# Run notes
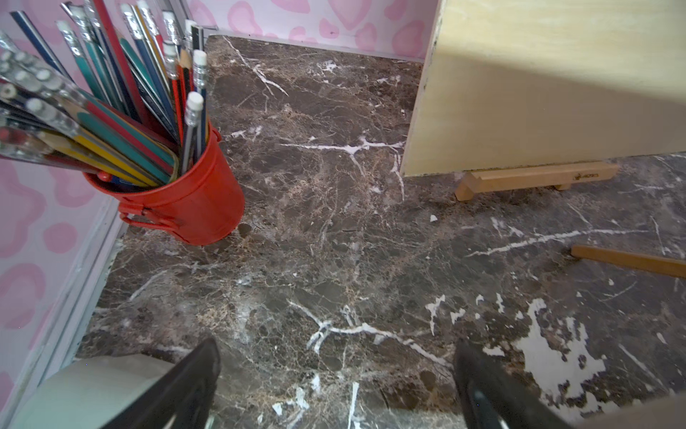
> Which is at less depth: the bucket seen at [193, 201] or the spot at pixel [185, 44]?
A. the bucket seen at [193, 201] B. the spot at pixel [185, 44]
B
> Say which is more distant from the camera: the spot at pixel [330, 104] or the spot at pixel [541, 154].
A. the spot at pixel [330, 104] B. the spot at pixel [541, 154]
A
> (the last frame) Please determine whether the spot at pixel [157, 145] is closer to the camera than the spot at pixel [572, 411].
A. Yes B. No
A
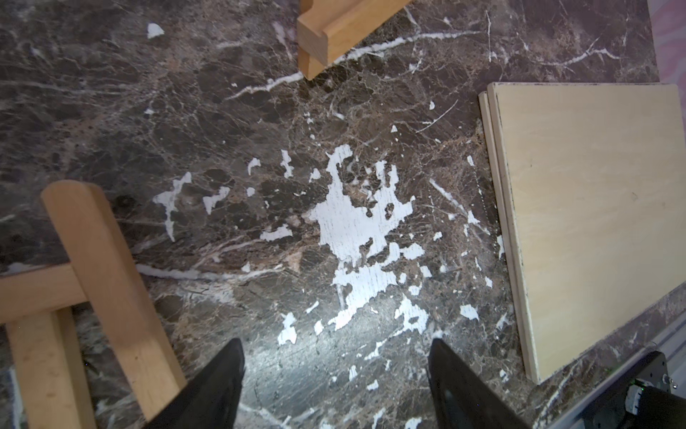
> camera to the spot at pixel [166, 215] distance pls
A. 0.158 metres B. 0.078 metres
A
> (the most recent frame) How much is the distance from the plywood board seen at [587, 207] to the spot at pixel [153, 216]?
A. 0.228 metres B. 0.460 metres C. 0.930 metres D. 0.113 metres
B
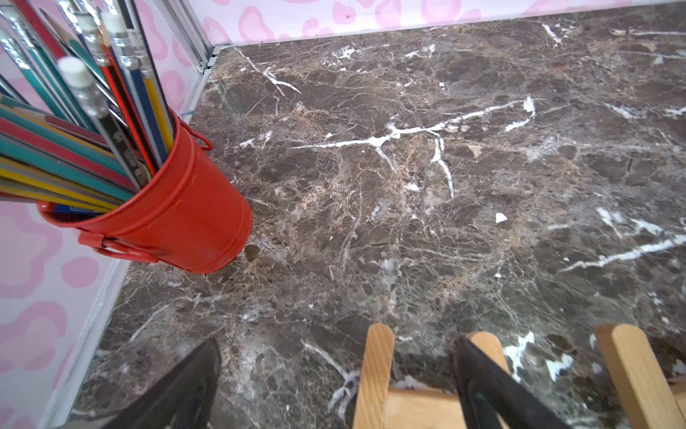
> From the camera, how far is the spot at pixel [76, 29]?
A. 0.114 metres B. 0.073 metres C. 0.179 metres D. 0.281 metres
A
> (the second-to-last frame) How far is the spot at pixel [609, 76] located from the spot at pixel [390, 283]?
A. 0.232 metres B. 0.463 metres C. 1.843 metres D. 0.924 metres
B
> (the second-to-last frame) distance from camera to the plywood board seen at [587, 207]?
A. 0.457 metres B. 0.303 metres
B
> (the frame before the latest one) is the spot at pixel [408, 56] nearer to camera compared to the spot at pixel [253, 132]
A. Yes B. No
B
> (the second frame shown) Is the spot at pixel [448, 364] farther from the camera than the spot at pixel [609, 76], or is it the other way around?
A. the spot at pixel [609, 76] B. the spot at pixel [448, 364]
A
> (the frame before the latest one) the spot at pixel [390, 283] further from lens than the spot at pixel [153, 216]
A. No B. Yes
B
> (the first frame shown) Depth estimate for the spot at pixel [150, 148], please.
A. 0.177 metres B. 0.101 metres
A
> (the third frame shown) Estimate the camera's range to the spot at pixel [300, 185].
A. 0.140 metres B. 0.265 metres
B
